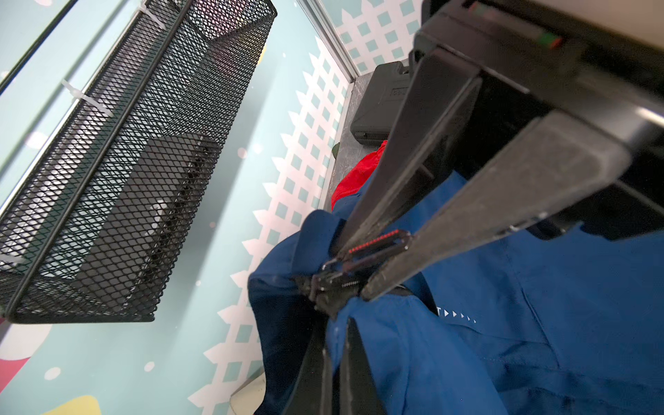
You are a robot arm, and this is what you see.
Point 378,89 closer than 1000 millimetres to the lens? Yes or no?
Answer:
Yes
Point 380,204 and point 193,262: distance? Answer in a sentence.
Answer:
My estimate is 399 millimetres.
Can you measure point 79,351 to point 241,382? Answer in a sentence.
Answer:
My estimate is 258 millimetres.
